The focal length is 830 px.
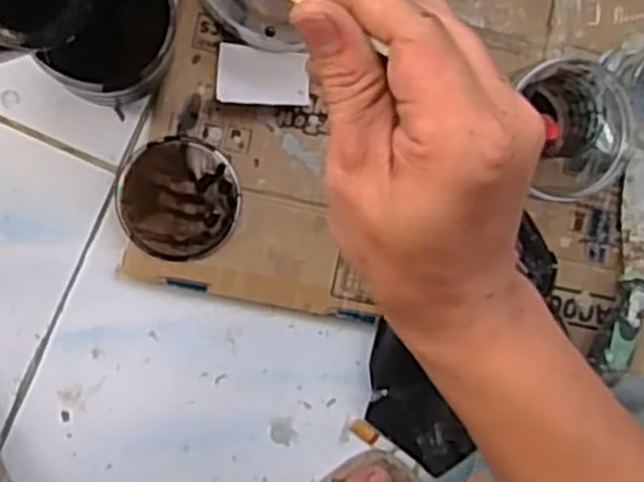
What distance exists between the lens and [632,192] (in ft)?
2.140

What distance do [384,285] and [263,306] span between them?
1.130 ft

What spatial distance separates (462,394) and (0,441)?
421 millimetres

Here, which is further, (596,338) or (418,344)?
(596,338)

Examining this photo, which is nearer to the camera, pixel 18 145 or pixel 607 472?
pixel 607 472

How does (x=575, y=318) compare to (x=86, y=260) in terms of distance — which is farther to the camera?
(x=575, y=318)

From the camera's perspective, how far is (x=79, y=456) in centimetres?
60.3

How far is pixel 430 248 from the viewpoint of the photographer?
0.262m

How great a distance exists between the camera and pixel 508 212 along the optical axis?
0.875 ft

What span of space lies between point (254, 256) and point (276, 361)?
0.085 metres

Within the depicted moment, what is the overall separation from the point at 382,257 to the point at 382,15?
0.076 m

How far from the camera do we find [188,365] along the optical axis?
2.007 feet

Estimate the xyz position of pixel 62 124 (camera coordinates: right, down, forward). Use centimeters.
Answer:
(-18.3, -8.2, 58.0)

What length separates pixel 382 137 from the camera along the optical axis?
0.265 m

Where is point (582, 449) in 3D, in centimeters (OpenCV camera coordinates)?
(8.9, 7.1, 28.4)

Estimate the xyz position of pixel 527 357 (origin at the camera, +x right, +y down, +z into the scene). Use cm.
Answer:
(7.0, 4.0, 28.2)

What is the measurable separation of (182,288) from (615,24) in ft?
1.184

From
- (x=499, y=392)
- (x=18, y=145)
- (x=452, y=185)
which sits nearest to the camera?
(x=452, y=185)

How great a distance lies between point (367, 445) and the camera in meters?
0.639

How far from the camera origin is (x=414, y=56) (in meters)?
0.248

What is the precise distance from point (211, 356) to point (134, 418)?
73 mm

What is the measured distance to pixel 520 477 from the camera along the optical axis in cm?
29.0

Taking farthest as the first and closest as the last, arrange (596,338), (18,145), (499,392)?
(596,338) → (18,145) → (499,392)
